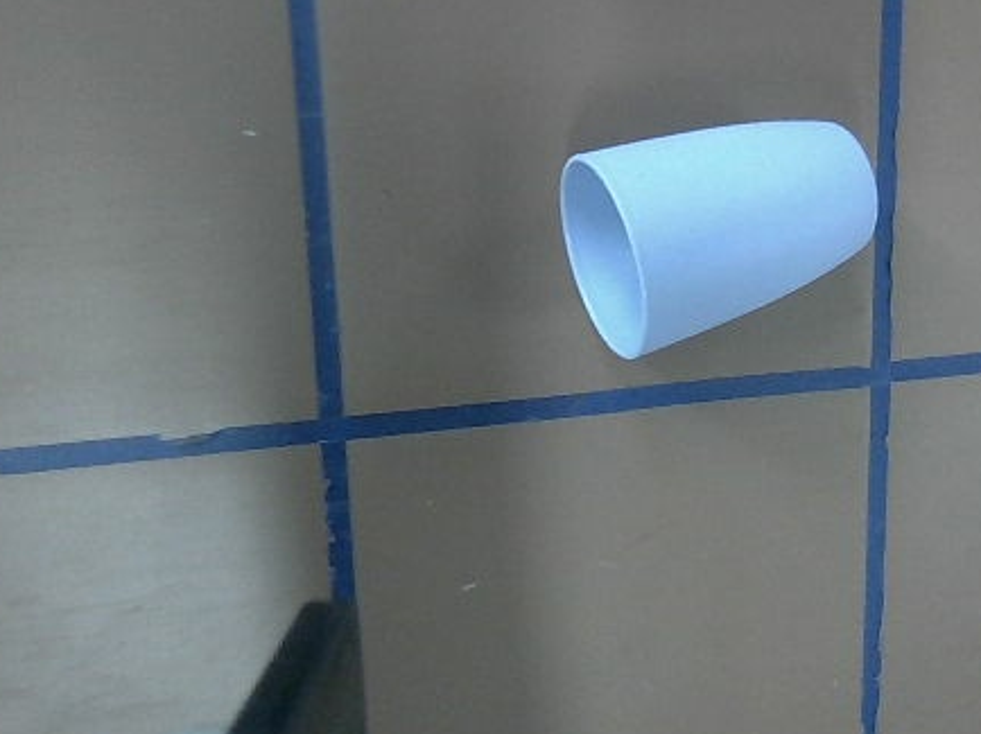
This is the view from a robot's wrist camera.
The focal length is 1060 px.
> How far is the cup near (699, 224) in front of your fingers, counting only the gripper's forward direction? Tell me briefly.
221 millimetres or so.
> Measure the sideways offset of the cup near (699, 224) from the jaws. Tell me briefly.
Just about 18 millimetres right.
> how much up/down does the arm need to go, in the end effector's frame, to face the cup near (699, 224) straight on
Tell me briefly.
Roughly 44 millimetres up.
